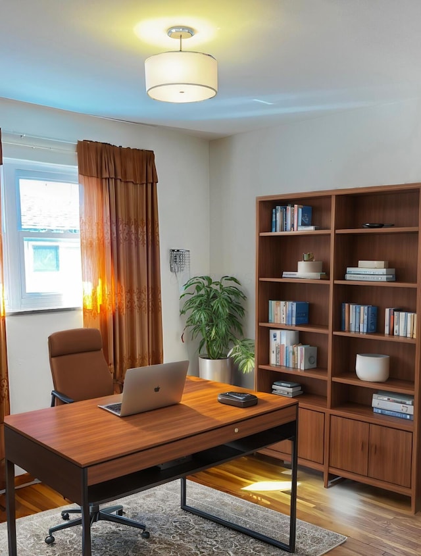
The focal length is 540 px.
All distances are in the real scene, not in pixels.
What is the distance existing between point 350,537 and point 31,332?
2.61 m

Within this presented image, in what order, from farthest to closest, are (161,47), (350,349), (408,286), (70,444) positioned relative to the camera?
(350,349) → (408,286) → (161,47) → (70,444)

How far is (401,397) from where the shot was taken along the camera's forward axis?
3.78m

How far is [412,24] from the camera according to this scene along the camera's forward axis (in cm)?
258

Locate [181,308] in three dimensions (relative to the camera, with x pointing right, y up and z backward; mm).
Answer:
(-272, -288, -5168)

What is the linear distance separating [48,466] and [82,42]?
2090 millimetres

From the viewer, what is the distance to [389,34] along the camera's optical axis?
8.88 feet

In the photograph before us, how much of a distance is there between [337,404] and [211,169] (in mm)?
2582

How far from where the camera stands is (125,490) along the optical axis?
230 centimetres

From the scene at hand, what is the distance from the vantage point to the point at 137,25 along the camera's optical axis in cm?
261

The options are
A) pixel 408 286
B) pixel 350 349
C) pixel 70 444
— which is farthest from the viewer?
pixel 350 349

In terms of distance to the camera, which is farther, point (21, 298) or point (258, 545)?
point (21, 298)

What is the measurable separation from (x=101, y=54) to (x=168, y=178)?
2.07 m

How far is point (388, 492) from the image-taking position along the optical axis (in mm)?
3875

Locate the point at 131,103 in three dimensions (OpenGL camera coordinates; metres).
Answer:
(-0.59, 1.29, -4.02)

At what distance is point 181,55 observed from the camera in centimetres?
253

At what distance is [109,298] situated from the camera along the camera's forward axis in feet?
14.6

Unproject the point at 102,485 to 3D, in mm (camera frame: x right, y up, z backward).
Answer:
(-461, -887, -2324)

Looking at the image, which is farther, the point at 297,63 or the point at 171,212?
the point at 171,212

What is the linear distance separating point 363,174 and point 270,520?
8.43ft

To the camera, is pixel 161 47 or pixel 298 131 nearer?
pixel 161 47

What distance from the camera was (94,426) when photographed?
254 centimetres

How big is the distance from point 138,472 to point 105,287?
2.18 meters
